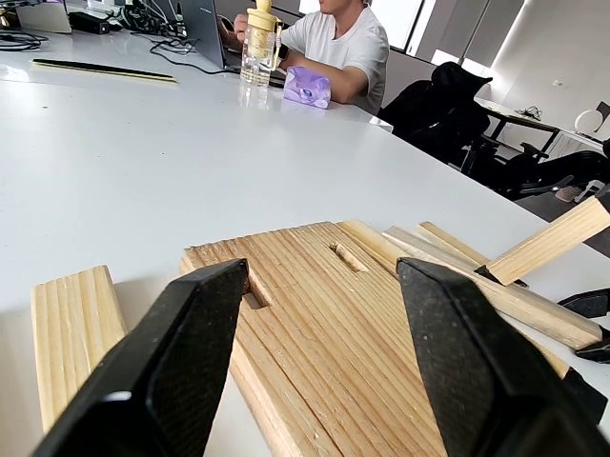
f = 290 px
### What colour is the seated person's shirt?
White

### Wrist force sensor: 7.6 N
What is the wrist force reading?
The wrist force sensor reads 7.6 N.

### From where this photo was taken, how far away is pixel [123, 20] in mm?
864 mm

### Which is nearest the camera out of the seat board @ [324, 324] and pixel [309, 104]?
the seat board @ [324, 324]

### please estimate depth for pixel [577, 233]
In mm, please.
231 mm

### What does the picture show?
Black gripper jaws are in front of a slotted wooden board and other wooden pieces on a white table, with a person sitting at a laptop in the background.

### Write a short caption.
A gripper reaches toward wooden parts on a shared work table.

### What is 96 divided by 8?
12

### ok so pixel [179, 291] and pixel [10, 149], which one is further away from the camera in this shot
pixel [10, 149]

